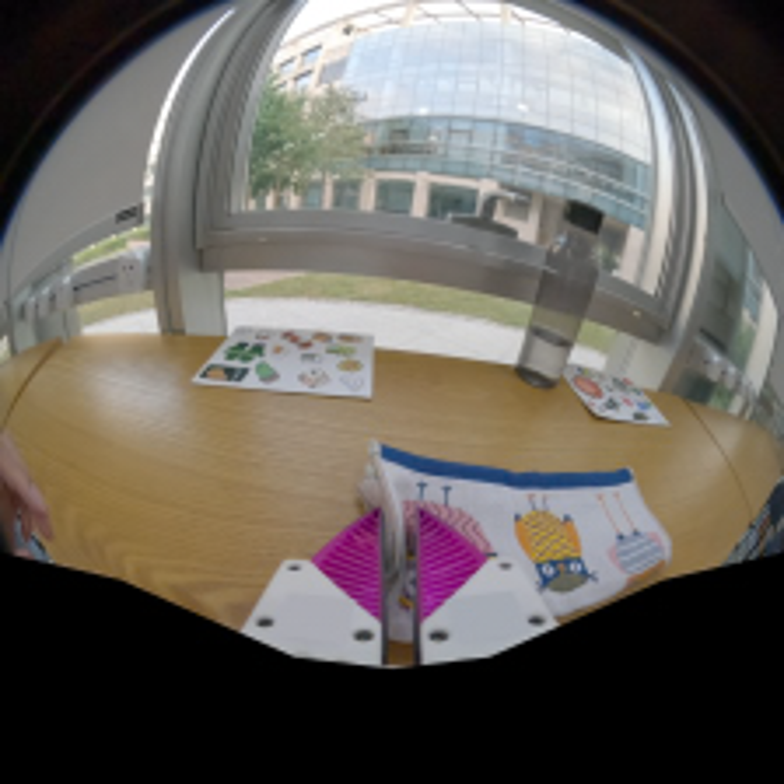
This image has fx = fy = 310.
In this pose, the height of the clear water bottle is 9.4 inches.
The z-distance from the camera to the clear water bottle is 12.1 inches.
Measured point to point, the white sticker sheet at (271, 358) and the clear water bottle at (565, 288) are 14.4 inches apart.
